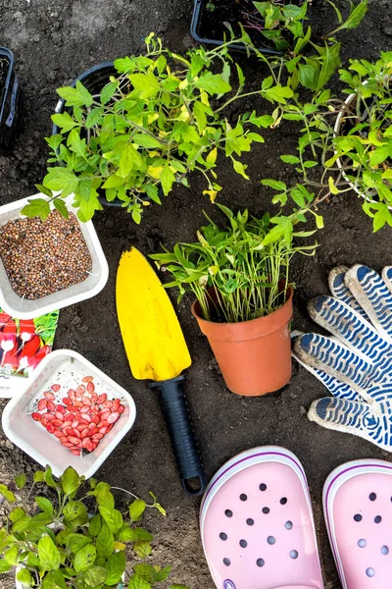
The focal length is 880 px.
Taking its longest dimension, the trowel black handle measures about 12.0 centimetres.
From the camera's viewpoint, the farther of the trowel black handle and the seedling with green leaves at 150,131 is the trowel black handle.
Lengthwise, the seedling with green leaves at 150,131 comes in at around 23.5 centimetres.
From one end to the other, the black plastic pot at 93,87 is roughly 13.1 centimetres.
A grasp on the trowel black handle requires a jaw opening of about 2.3 centimetres.
